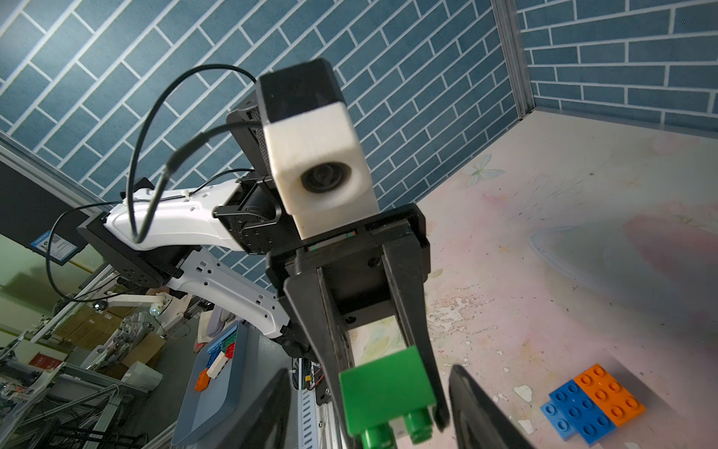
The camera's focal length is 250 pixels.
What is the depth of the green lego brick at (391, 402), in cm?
7.9
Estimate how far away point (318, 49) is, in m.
0.557
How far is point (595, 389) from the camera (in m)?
0.277
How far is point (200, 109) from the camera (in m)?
0.556
